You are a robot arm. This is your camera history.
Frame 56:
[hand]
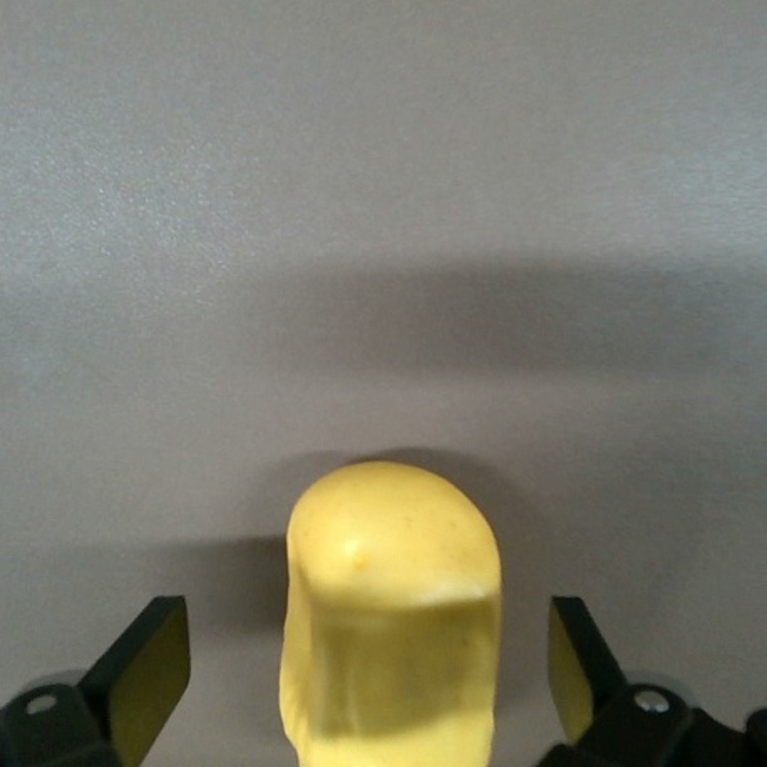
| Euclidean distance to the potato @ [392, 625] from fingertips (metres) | 0.02 |
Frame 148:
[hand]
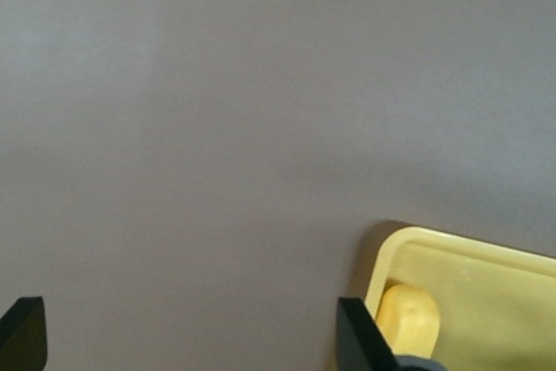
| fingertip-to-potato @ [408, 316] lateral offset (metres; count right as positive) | +0.19 |
